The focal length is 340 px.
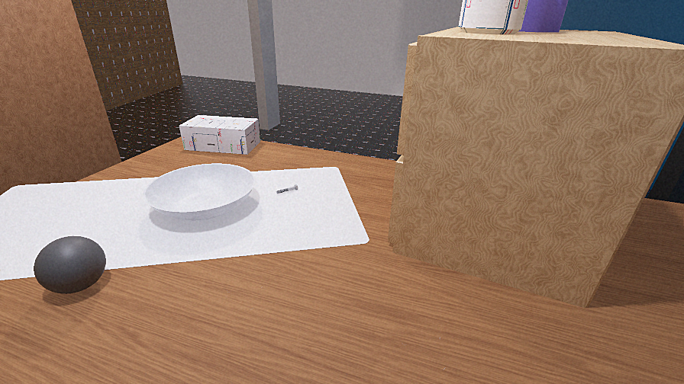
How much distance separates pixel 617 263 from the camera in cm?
47.6

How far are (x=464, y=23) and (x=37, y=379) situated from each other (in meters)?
0.589

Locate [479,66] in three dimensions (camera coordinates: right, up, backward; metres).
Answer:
(0.138, 0.126, -0.340)

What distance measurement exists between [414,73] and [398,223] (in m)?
0.195

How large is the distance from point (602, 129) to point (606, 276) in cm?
24.2

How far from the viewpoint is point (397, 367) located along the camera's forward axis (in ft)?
1.084

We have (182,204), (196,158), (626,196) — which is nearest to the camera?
(626,196)

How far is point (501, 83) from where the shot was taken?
0.338m

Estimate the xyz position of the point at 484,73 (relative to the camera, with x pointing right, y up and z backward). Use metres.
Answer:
(0.143, 0.119, -0.340)

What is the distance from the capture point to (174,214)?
0.496 metres

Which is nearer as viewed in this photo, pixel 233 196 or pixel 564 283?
pixel 564 283

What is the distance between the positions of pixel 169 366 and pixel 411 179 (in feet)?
1.077

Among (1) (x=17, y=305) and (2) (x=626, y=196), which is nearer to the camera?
(2) (x=626, y=196)

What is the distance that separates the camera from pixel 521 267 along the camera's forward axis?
413 millimetres

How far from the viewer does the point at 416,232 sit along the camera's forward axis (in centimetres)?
45.5

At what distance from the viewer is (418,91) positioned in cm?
37.4

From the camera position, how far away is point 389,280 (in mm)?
437
